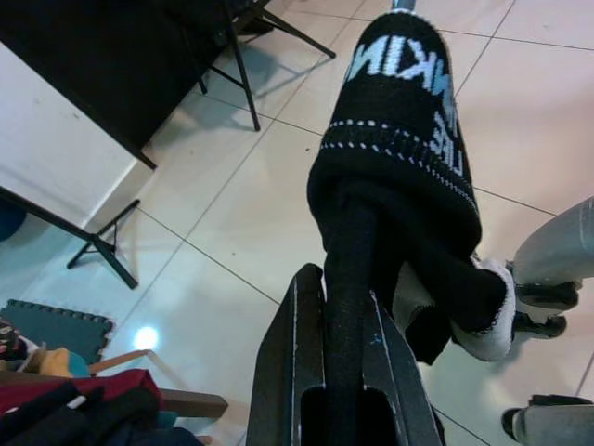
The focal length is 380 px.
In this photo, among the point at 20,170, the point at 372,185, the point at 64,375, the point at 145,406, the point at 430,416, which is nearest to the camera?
the point at 430,416

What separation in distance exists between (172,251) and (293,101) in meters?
0.65

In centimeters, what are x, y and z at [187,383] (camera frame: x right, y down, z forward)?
(-30.3, 43.0, 99.9)

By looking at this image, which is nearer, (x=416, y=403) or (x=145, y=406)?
(x=416, y=403)

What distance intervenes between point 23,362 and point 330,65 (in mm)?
1223

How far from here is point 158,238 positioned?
3.983ft

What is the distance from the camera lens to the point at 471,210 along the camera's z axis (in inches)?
4.30

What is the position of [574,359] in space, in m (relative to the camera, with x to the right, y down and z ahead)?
(0.572, 0.288, 0.785)

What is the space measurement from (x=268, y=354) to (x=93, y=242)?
127.7 cm

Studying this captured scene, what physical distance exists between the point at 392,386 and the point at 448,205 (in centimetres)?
5.6

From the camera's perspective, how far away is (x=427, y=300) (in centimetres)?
12.9

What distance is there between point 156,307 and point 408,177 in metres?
1.15

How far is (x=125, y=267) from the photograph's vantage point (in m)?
1.20

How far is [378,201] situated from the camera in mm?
91

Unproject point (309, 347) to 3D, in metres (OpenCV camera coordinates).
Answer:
(0.002, 0.024, 0.072)

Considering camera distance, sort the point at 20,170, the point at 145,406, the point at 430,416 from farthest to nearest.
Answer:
the point at 20,170 > the point at 145,406 > the point at 430,416

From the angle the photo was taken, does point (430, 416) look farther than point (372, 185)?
No

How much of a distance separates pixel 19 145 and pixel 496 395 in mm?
1339

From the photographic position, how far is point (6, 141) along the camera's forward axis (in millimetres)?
1004

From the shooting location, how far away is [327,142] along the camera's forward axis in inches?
4.16

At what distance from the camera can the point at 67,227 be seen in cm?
115.4

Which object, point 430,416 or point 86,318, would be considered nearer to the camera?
point 430,416

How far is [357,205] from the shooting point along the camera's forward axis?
0.292ft
